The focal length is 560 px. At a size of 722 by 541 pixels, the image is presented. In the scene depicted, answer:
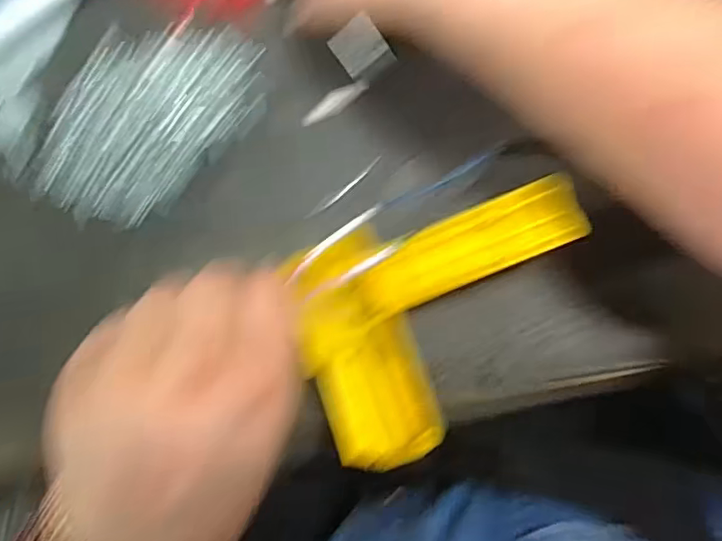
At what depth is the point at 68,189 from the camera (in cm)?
33.5

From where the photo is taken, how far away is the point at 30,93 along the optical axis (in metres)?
0.341

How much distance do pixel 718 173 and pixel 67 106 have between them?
1.117 feet

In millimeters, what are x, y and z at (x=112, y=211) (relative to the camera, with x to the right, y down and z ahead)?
(-149, -35, 332)

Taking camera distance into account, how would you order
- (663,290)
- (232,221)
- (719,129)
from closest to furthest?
(719,129) < (663,290) < (232,221)

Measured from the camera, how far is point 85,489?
0.589ft

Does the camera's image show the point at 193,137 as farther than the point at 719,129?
Yes

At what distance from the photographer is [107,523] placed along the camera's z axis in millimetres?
176

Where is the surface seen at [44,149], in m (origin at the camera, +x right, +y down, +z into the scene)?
(-0.194, -0.074, 0.340)

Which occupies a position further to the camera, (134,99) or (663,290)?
(134,99)

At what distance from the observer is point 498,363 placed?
11.61 inches

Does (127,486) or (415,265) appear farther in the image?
(415,265)

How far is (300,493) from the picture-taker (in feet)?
0.925

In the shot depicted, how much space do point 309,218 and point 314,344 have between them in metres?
0.080

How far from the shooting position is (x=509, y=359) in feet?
0.968

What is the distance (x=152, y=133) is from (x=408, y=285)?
7.11 inches

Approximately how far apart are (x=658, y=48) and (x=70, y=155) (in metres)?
0.311

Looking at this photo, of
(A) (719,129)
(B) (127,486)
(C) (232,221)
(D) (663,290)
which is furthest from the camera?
(C) (232,221)

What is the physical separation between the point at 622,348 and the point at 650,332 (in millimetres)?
15

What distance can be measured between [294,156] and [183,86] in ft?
0.255

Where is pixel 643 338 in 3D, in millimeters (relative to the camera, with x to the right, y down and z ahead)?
(144, 35, 282)

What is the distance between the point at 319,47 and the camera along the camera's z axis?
13.34 inches

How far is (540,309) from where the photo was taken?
11.66 inches
